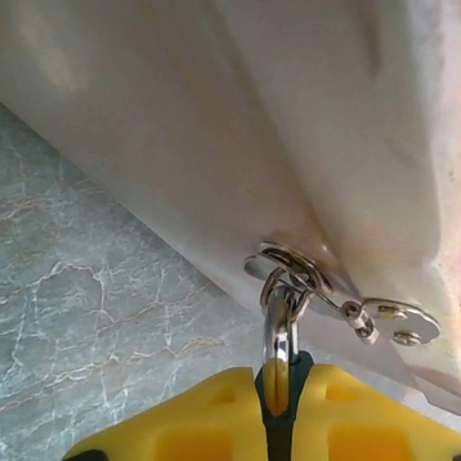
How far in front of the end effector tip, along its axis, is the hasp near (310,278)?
0.9 centimetres
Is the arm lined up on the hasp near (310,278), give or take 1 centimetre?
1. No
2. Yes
1.
